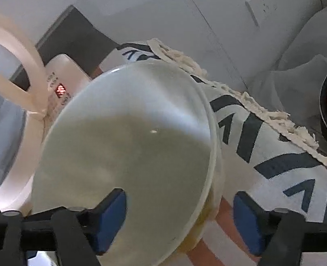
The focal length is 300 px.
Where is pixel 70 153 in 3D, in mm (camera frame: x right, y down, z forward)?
(-69, 15, 217)

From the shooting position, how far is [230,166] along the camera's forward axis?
0.707 feet

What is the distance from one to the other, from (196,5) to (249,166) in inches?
17.08

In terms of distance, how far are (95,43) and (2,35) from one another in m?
0.170

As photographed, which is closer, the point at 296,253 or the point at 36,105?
the point at 296,253

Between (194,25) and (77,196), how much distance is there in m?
0.461

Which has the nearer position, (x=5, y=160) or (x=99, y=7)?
(x=5, y=160)

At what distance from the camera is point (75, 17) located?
41.5cm

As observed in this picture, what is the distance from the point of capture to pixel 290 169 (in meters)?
0.189

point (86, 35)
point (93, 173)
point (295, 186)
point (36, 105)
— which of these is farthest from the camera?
point (86, 35)

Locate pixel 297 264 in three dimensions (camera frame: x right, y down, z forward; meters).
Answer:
(0.031, 0.032, 0.062)

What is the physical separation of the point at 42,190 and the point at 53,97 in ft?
0.605

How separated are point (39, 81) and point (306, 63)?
0.643m

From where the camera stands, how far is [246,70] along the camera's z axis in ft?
2.393

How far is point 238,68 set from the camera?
2.316ft

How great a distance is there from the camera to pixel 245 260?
0.599ft

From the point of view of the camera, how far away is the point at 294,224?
83mm

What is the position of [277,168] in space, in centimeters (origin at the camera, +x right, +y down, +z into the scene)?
(7.7, 2.4, 19.3)

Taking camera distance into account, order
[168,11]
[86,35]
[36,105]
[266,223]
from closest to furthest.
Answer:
[266,223], [36,105], [86,35], [168,11]

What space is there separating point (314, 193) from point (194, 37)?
471mm

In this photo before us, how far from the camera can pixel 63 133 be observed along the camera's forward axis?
224 mm

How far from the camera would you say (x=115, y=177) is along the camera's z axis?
0.208 m
